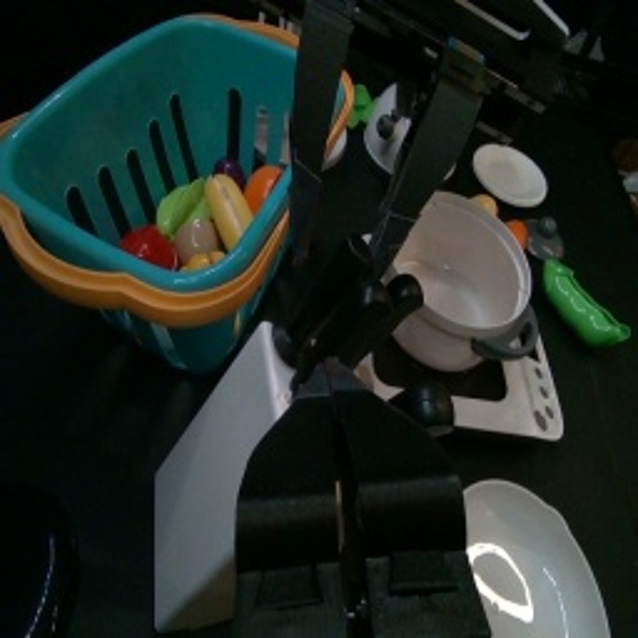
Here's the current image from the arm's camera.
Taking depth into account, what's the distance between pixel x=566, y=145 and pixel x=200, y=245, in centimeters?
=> 58 cm.
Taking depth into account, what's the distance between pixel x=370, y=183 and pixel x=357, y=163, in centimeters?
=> 3 cm.
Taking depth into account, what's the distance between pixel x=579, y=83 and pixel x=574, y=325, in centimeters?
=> 58 cm.
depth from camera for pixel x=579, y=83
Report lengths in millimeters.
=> 778 mm.
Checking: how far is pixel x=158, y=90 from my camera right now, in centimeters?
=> 39 cm.
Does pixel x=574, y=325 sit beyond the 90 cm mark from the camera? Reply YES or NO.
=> NO.
